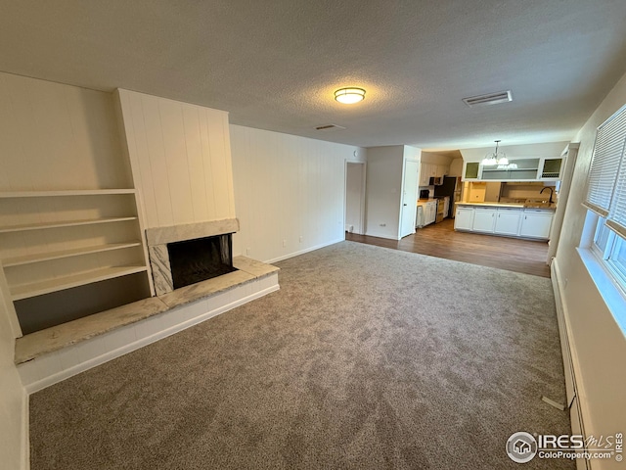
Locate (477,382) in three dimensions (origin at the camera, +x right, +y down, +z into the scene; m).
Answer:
(1.32, 1.18, 1.96)

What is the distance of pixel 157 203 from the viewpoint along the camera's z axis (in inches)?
107

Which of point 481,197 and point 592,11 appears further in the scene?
point 481,197

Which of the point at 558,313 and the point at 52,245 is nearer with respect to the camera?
the point at 52,245

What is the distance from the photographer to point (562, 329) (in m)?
2.46

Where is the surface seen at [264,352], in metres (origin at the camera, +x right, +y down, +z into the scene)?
(-0.46, 1.11, 2.32)

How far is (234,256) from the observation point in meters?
4.12

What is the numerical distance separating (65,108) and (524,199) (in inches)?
399

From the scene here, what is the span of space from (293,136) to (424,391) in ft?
14.5

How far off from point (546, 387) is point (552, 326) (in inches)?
45.4

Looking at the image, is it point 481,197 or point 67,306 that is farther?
point 481,197

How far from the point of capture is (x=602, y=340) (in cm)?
149

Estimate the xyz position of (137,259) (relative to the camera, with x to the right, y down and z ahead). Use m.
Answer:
(-2.03, 0.29, 2.83)

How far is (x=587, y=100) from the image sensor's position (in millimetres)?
2602

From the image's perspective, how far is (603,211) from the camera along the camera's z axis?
1922 mm

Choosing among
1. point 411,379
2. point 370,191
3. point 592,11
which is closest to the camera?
point 592,11

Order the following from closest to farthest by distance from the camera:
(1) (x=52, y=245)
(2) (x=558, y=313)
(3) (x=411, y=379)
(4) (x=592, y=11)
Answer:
(4) (x=592, y=11), (3) (x=411, y=379), (1) (x=52, y=245), (2) (x=558, y=313)

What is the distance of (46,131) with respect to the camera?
7.31ft

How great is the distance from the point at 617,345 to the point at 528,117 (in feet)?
10.6

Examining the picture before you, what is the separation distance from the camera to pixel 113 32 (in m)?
1.48

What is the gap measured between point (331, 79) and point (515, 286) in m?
3.96

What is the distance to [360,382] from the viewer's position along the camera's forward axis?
6.45 ft

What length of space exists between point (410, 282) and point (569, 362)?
199 cm
